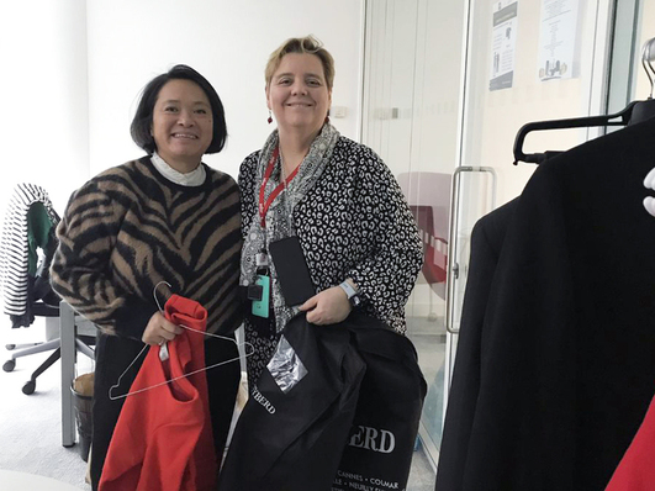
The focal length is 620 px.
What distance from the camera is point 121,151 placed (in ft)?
17.0

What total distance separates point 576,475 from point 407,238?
3.11 feet

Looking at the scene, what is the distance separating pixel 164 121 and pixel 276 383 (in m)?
0.81

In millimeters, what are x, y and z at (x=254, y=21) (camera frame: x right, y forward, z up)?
(-601, 5107, 1851)

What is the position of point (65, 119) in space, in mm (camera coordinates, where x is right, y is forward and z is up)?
(-2051, 4867, 992)

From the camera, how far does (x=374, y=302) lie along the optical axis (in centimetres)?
159

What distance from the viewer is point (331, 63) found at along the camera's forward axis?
178 cm

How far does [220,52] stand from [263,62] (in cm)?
36

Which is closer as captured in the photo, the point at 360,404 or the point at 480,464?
the point at 480,464

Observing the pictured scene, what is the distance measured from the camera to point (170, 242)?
1.70 m

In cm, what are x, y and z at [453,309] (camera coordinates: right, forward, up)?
(46, 225, -23)

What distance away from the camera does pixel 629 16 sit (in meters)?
1.30

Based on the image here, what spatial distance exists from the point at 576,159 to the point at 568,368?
0.23 metres

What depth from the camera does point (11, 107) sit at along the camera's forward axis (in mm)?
4531

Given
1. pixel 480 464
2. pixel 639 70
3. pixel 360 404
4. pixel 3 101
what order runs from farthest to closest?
pixel 3 101
pixel 360 404
pixel 639 70
pixel 480 464

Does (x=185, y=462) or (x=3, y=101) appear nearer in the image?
(x=185, y=462)

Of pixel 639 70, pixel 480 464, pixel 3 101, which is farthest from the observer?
pixel 3 101

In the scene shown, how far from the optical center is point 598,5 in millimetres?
1353

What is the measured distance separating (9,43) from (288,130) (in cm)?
371

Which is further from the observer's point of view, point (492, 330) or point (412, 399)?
point (412, 399)

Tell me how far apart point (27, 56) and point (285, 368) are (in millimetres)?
4077

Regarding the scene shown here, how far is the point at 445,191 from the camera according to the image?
2476 millimetres

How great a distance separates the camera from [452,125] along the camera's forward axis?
7.74ft
